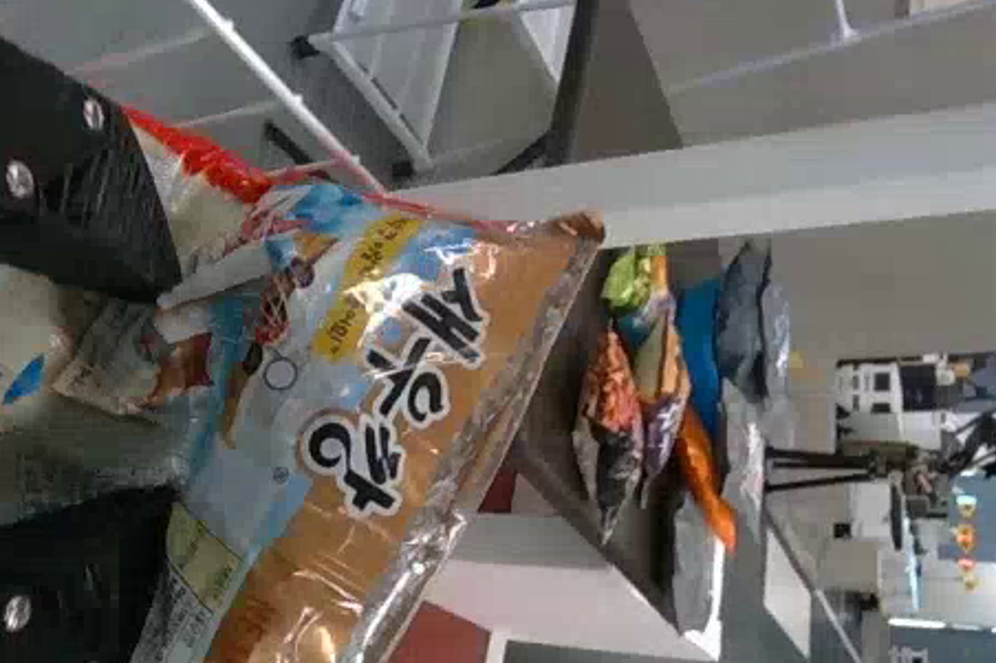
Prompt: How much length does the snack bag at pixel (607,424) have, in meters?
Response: 0.259 m

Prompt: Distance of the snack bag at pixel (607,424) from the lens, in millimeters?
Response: 997 mm

